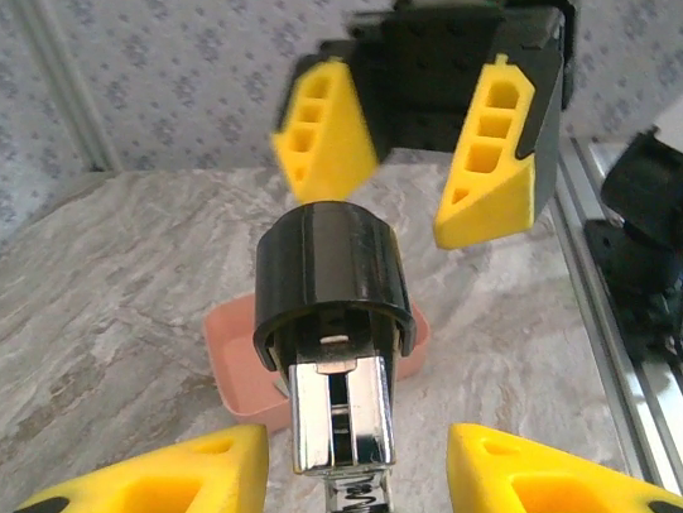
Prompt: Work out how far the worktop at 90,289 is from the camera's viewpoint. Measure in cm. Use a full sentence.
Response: The estimated depth of the worktop at 90,289 from the camera is 57.6 centimetres.

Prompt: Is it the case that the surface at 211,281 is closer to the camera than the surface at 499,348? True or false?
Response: False

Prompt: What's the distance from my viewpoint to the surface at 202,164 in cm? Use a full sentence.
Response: Looking through the camera, the surface at 202,164 is about 85.8 centimetres away.

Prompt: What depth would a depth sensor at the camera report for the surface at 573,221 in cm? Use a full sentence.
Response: Seen from the camera, the surface at 573,221 lies at a depth of 58.2 centimetres.

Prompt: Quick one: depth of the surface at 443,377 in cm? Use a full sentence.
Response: The surface at 443,377 lies at roughly 43.3 centimetres from the camera.

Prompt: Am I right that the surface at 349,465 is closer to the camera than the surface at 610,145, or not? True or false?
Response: True

